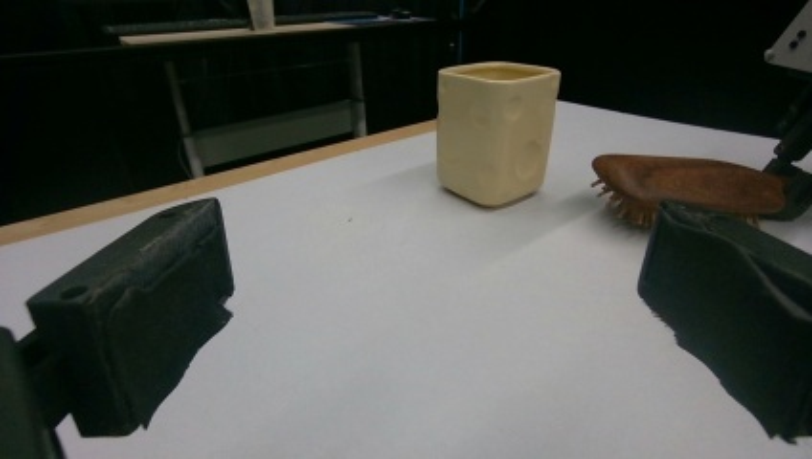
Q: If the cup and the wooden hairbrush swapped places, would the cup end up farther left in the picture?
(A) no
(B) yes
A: A
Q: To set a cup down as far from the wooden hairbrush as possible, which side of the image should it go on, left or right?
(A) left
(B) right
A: A
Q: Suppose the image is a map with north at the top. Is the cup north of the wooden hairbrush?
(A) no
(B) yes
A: B
